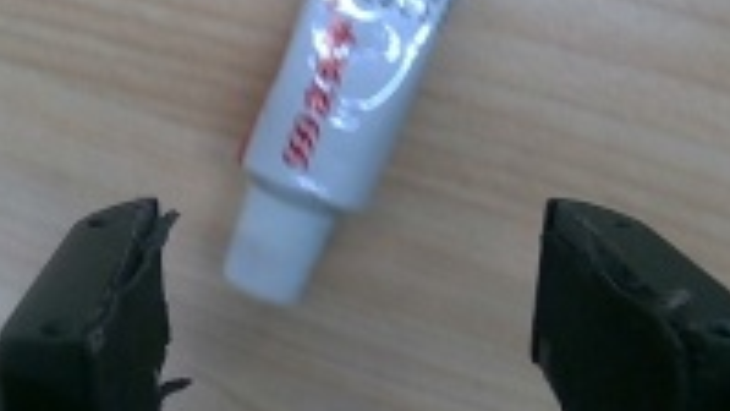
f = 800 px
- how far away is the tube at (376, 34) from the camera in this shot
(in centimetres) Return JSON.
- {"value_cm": 11}
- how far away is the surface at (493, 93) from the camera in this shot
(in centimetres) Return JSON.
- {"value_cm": 14}
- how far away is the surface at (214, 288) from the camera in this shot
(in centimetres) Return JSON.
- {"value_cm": 14}
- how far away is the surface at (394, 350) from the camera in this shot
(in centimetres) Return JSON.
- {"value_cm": 15}
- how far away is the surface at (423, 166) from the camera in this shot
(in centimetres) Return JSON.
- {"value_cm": 14}
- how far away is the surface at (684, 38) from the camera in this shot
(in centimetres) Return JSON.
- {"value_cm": 14}
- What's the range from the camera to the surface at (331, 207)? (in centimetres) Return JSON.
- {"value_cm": 12}
